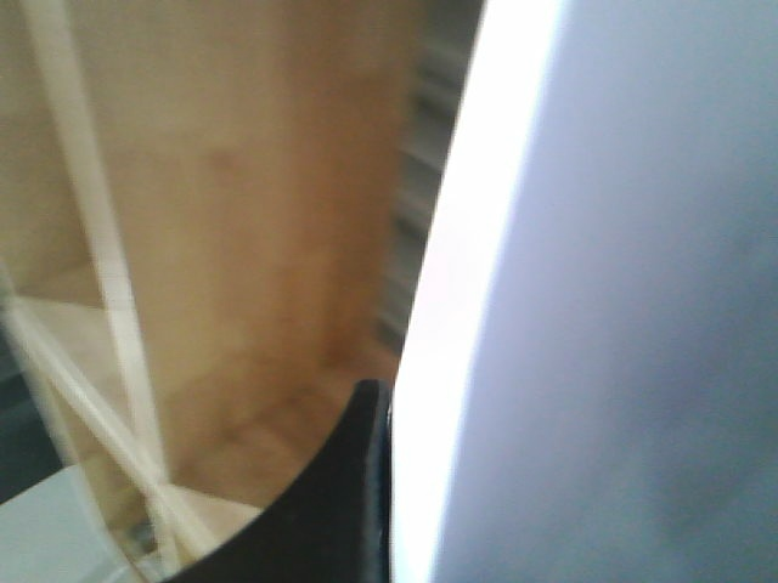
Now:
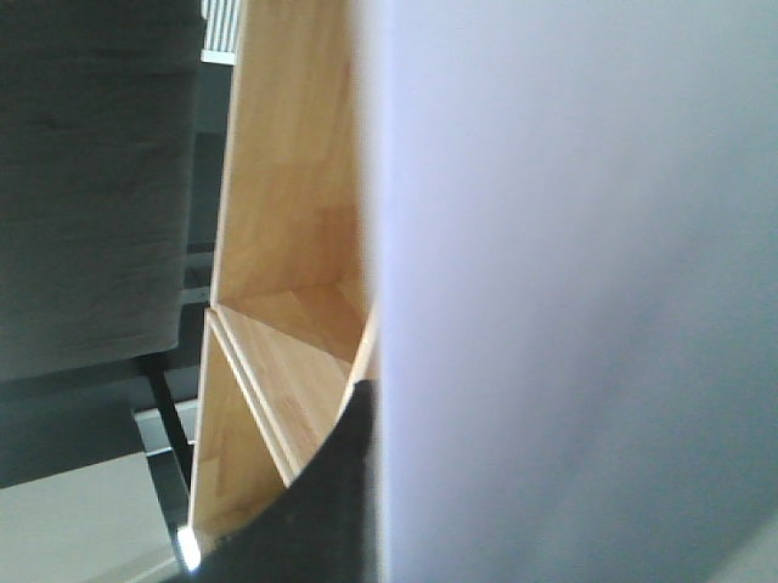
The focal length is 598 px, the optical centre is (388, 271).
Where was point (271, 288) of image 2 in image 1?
[70, 247]
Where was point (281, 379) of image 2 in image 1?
[97, 342]
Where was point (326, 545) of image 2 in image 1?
on the gripper
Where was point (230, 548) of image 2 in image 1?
on the gripper
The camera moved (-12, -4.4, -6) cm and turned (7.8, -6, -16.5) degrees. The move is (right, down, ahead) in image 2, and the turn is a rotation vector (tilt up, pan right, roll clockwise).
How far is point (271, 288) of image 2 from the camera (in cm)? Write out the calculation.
Same point in image 1: (70, 247)
Lens distortion: small
With the camera's turn undone = (70, 247) rotated by (-7.8, 6, 16.5) degrees = (154, 251)
Disparity in x = 154 - 271 = -117 px
Pixels from centre = 154 - 388 = -234 px
Depth = (focal length * move right - pixels from centre * move ahead) / disparity = (598 * (-12) - (-234) * (-6)) / (-117) = (-7176 - 1404) / (-117) = -8580 / (-117) = 73.3 cm
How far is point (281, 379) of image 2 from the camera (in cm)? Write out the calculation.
Same point in image 1: (97, 342)
Lens distortion: small
With the camera's turn undone = (97, 342) rotated by (-7.8, 6, 16.5) degrees = (147, 345)
Disparity in x = 147 - 281 = -134 px
Pixels from centre = 147 - 388 = -241 px
Depth = (focal length * move right - pixels from centre * move ahead) / disparity = (598 * (-12) - (-241) * (-6)) / (-134) = (-7176 - 1446) / (-134) = -8622 / (-134) = 64.3 cm
